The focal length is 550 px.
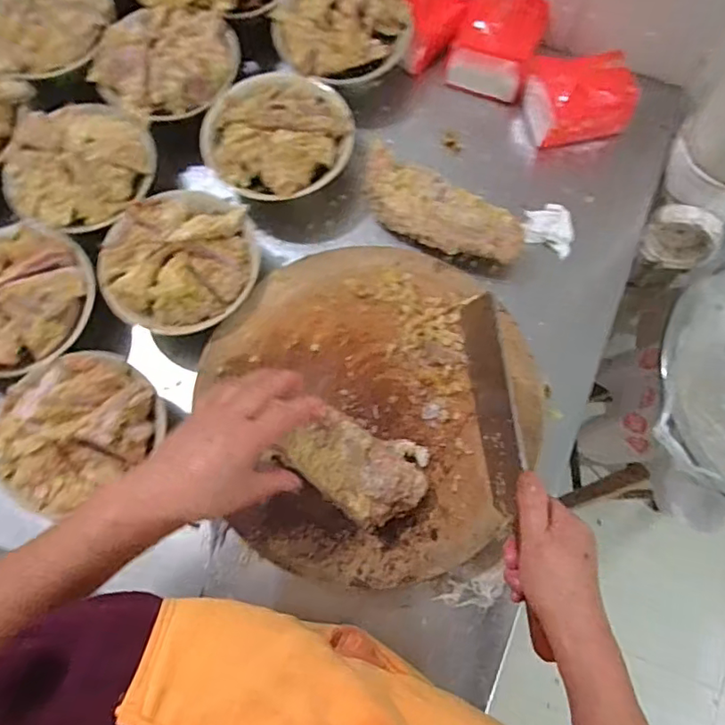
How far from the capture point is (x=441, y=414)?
0.55 metres

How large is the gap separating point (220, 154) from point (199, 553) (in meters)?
0.43

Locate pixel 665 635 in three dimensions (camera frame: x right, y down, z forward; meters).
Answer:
(0.700, 0.631, 1.210)

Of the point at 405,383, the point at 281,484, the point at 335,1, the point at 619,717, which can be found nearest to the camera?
the point at 619,717

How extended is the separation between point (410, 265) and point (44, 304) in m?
0.37

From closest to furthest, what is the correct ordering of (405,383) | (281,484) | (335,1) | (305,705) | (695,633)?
(305,705), (281,484), (405,383), (335,1), (695,633)

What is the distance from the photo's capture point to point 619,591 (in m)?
1.30

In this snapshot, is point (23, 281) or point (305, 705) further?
point (23, 281)

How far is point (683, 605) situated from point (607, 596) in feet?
0.56

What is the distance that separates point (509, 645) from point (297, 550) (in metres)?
0.23

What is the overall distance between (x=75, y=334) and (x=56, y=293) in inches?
1.69

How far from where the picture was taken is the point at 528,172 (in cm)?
69.8

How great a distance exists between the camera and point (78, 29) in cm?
68.6

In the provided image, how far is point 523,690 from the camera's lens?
489mm

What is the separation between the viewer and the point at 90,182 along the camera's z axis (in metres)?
0.61

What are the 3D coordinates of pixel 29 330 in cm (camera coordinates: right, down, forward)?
(-33.0, -2.9, 56.4)

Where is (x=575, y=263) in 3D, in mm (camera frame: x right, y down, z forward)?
(258, -117, 678)

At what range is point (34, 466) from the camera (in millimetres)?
506

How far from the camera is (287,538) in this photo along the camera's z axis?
1.672 ft

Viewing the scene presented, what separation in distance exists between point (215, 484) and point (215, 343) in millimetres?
215

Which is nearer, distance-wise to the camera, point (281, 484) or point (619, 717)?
point (619, 717)

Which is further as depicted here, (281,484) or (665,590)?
(665,590)

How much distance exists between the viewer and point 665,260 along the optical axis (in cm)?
75.1
